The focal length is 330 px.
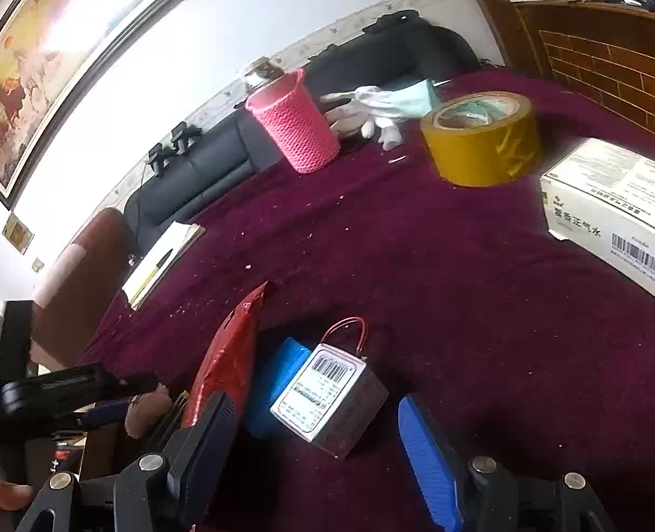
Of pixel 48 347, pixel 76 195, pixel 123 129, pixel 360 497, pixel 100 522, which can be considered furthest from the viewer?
pixel 76 195

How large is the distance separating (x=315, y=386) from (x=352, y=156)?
1.165 ft

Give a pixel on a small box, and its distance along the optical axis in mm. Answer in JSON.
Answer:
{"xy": [330, 403], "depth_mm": 146}

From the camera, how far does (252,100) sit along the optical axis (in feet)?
1.371

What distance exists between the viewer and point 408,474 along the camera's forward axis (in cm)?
13.1

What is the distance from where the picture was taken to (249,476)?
0.562ft

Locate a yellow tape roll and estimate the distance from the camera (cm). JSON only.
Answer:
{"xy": [481, 140], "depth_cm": 22.9}

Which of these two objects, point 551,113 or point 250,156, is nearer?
point 551,113

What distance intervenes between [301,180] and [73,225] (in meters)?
2.103

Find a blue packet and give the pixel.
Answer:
(276, 382)

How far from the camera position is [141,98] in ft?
4.503

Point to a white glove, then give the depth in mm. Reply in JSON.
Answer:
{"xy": [373, 108], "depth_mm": 426}

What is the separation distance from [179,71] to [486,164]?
5.427ft

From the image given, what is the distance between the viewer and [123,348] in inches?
16.53

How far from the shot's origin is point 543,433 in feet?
0.365

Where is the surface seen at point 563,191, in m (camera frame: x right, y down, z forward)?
(0.139, -0.049, 0.156)

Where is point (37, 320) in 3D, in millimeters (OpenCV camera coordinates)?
(-1242, 181, 996)

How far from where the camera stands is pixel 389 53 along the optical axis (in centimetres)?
118.3

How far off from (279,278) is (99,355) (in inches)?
15.80

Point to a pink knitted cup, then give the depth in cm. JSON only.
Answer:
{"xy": [297, 124], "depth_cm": 42.7}

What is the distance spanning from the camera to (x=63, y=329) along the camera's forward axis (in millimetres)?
1117

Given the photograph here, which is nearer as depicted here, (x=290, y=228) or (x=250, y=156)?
(x=290, y=228)

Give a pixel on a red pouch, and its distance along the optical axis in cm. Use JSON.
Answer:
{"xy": [228, 360], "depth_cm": 18.9}
